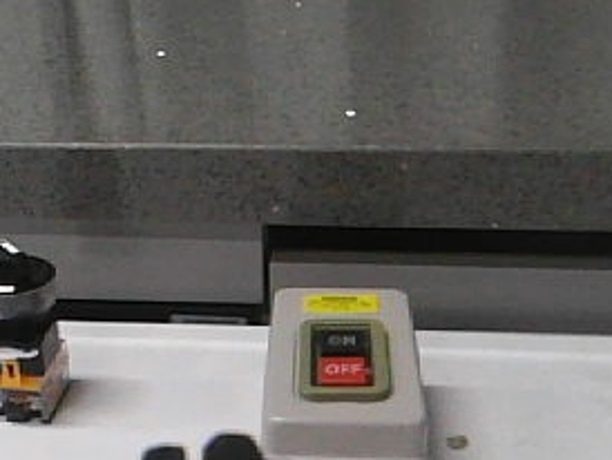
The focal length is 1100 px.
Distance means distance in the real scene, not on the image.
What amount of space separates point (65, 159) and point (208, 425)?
5.54 inches

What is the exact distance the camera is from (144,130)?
0.522m

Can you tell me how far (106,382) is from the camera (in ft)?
1.618

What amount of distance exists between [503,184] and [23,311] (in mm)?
217

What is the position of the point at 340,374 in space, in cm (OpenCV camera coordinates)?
(1.2, 5.2, 40.2)

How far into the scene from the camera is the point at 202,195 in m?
0.509

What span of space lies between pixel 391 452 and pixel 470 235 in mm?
166

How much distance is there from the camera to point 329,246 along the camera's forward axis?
53.5cm

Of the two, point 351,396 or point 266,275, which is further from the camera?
point 266,275

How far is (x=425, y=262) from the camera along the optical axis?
1.741 feet

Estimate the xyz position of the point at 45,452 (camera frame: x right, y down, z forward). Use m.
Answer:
(-0.107, 0.091, 0.445)

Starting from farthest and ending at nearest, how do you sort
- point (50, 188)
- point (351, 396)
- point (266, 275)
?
point (266, 275) → point (50, 188) → point (351, 396)

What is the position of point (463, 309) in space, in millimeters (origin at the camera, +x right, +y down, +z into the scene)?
(75, 38, 542)

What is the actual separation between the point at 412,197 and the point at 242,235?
8.5 centimetres

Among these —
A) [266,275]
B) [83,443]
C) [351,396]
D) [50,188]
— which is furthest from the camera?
[266,275]

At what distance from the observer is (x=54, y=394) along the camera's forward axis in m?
0.469

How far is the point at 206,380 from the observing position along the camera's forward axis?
497 mm

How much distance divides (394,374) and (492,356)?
0.411ft

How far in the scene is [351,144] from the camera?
1.655 ft

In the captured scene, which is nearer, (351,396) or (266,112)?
(351,396)

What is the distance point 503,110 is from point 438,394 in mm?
147

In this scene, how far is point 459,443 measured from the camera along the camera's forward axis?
45.6 cm
